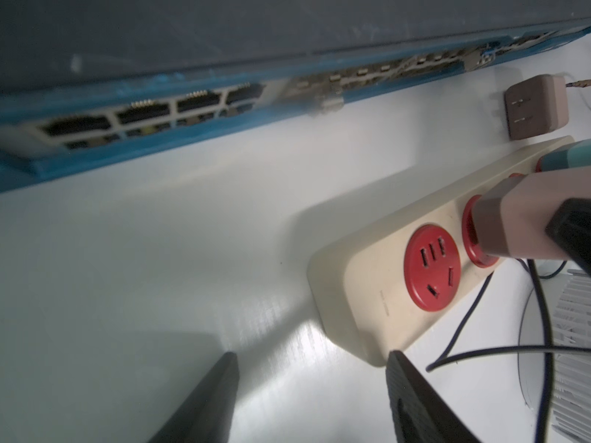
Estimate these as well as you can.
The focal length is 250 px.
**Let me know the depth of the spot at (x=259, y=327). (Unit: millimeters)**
107 millimeters

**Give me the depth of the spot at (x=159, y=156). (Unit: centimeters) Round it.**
9 centimeters

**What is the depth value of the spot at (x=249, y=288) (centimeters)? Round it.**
11 centimeters

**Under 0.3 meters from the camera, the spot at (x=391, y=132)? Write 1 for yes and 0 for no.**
1

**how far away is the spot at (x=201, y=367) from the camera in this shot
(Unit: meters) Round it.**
0.10 meters

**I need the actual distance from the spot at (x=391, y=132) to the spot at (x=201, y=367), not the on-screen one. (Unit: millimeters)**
141 millimeters

